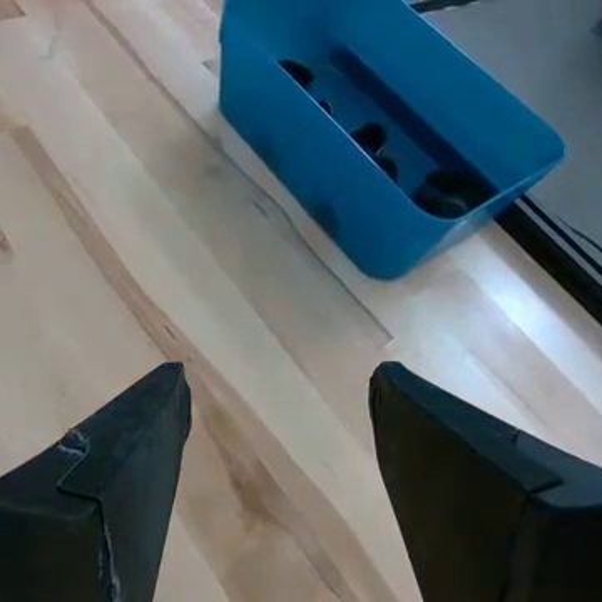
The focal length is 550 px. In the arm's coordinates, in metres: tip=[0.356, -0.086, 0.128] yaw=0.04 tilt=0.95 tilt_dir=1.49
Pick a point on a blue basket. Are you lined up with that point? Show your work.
Blue basket: at (397, 84)
Spot straight below the gripper: (205, 521)
Gap right in the image ≈ 0.120 m
Gap up in the image ≈ 0.282 m
Image right, in the arm's axes = (cos(yaw), sin(yaw)) = (cos(0.04), sin(0.04)) = (0.999, 0.040)
Image up, in the arm's axes = (-sin(yaw), cos(yaw)) = (-0.040, 0.999)
Move = gap right × image right + gap up × image up = 0.120 × (0.999, 0.040) + 0.282 × (-0.040, 0.999) = (0.109, 0.287) m
Goal = tip + move = (0.356, -0.086) + (0.109, 0.287) = (0.465, 0.201) m
Length of the move = √(0.109² + 0.287²) = 0.307 m
Lined up (within 0.02 m)? 0.307 ≥ 0.02, so no
